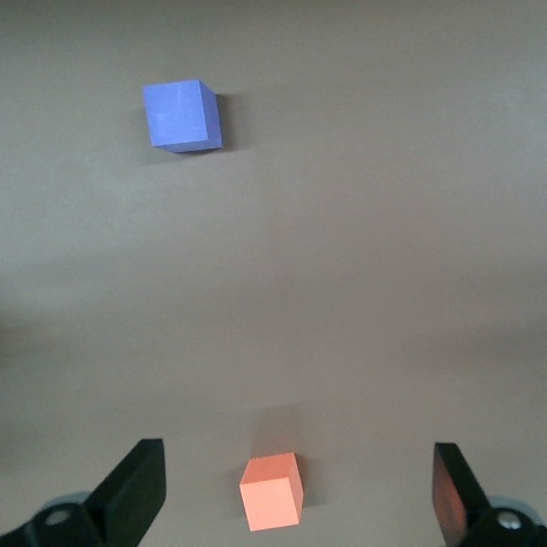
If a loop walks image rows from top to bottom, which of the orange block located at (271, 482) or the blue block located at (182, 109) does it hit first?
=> the blue block
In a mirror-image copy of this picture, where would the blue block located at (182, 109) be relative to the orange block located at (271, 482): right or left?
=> right
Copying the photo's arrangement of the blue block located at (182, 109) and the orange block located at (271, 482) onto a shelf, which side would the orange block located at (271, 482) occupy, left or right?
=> right
